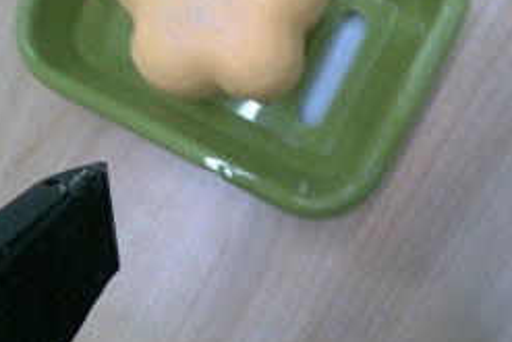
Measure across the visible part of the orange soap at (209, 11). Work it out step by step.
Physical size ≈ 5.5 cm
Endpoints: (127, 11), (324, 11)
Size in the image = 324 - 127 = 197 px
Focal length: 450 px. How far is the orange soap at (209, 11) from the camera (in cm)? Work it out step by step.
Depth = focal length * physical size / size in the image = 450 * 5.5 / 197 = 12.6 cm
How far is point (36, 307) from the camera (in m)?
0.066
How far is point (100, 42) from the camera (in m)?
0.153
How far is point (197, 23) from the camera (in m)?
0.119
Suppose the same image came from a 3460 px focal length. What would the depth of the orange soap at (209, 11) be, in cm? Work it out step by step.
Depth = focal length * physical size / size in the image = 3460 * 5.5 / 197 = 96.6 cm
